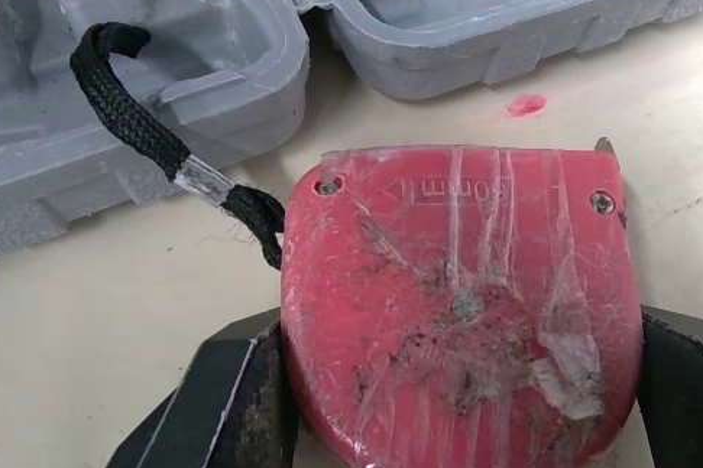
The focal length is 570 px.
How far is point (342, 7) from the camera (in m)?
0.110
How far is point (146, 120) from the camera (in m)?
0.090
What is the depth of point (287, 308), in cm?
8.8
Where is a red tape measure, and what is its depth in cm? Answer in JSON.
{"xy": [452, 318], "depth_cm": 8.5}
